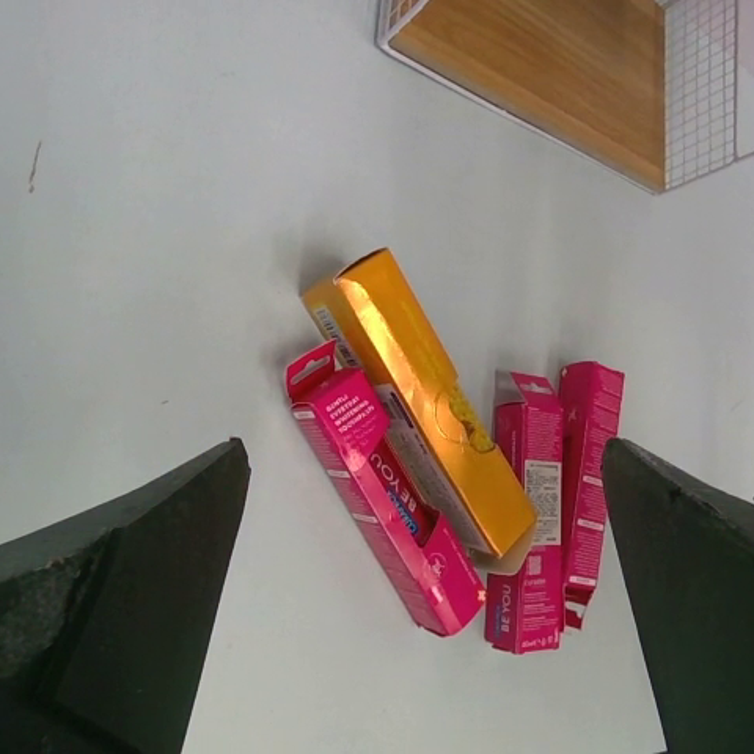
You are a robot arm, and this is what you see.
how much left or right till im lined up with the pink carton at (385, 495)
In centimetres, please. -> Left by 2.2 cm.
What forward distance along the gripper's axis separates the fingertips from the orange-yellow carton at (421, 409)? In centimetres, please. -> 12.1 cm.
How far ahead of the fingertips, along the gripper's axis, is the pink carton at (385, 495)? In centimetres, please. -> 8.3 cm.
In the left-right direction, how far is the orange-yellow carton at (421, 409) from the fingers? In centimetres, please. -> Left by 0.2 cm.
